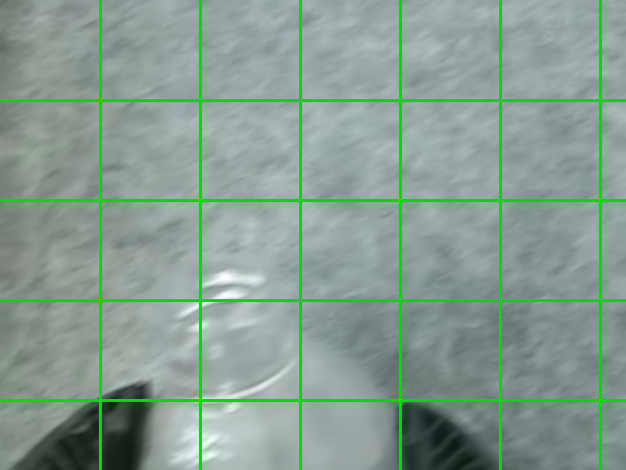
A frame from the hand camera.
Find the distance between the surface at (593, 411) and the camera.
219mm.
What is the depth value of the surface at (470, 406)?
218mm.
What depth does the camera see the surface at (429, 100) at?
259mm.
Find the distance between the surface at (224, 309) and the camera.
117mm.
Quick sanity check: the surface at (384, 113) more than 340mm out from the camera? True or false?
False.
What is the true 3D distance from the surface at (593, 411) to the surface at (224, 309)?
145mm.
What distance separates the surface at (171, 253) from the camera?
234mm.
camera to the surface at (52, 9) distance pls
269mm.
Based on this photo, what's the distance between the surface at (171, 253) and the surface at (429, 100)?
101mm.
